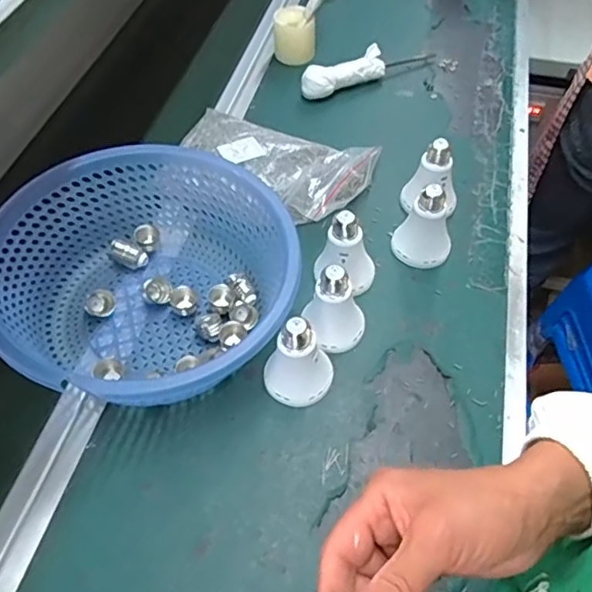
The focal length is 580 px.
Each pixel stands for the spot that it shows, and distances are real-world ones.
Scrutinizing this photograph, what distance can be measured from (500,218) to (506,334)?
0.538ft

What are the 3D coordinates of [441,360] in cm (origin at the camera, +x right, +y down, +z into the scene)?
(14.3, 6.3, 56.6)

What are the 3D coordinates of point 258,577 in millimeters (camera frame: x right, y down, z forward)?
(-30, 222, 460)

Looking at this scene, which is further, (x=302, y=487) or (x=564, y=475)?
(x=302, y=487)

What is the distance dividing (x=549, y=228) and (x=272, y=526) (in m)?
0.791

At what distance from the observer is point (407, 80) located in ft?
2.790

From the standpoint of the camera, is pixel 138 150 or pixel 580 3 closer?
pixel 138 150

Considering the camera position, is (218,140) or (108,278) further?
(218,140)

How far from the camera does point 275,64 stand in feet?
2.867

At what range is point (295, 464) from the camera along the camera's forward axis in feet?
1.679

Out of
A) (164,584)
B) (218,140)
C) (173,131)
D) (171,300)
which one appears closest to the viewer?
(164,584)

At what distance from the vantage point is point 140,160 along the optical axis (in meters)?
0.602

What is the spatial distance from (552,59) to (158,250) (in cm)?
77.1

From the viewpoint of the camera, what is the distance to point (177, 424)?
0.538 metres

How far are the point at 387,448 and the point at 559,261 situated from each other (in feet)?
2.480

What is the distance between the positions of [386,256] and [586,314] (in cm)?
47.4

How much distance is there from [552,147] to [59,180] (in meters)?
0.738

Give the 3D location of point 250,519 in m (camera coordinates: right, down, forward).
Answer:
(-0.038, 0.186, 0.487)

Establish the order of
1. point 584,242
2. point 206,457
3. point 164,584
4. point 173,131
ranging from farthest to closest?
1. point 173,131
2. point 584,242
3. point 206,457
4. point 164,584

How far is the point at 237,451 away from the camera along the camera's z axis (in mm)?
522

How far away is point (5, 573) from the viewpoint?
0.466m

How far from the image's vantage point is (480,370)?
55.8 centimetres

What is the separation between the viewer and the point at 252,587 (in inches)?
18.00
